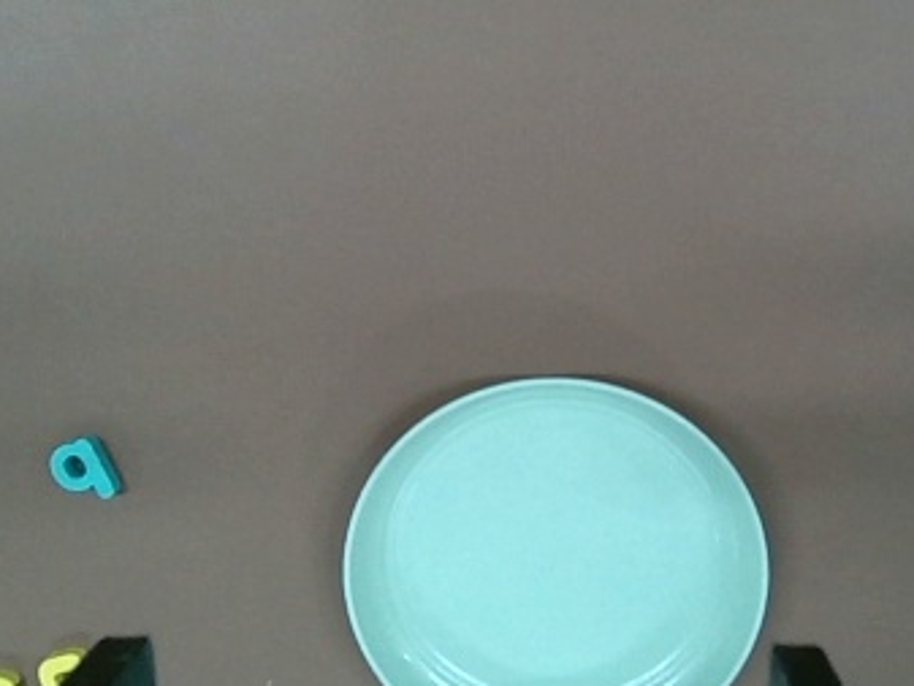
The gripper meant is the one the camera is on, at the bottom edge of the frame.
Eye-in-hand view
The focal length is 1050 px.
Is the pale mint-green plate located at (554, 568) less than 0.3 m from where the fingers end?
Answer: No
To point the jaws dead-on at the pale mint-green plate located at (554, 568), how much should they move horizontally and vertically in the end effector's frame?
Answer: 0.021 m right, then 0.116 m down
